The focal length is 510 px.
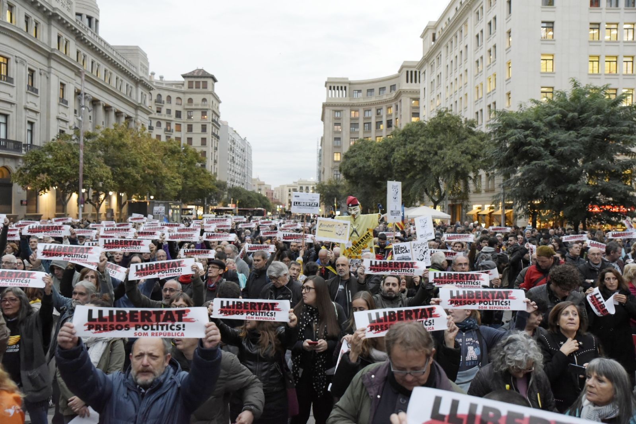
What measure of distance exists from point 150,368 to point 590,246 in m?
10.5

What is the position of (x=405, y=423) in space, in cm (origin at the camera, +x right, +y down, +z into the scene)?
(38, 90, 219)

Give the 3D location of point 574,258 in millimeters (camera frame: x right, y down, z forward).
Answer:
(5093, 926, 10109)

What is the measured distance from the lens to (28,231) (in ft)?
40.9

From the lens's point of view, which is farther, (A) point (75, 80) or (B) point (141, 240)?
(A) point (75, 80)

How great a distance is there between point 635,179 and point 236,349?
95.4 feet

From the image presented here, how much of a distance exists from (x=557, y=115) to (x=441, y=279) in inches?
960

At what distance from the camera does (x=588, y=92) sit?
2894cm

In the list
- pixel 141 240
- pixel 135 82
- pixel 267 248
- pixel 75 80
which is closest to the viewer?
pixel 141 240

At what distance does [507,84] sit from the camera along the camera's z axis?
150 feet

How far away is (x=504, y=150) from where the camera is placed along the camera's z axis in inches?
1174

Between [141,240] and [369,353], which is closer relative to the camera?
[369,353]

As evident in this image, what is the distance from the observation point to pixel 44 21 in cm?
4797

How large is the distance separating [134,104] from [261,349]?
7454 cm

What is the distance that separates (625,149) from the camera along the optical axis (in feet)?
88.6

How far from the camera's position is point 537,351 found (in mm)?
3846

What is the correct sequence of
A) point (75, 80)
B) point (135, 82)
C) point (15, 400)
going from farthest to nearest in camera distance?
point (135, 82) > point (75, 80) > point (15, 400)

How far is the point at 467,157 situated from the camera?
40531 mm

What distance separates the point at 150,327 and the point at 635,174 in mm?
30145

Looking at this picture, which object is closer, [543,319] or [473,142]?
[543,319]

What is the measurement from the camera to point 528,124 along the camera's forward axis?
28.6 m

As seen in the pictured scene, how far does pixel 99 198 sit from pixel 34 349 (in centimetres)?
4256

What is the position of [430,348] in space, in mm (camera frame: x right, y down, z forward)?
(638, 777, 2900)
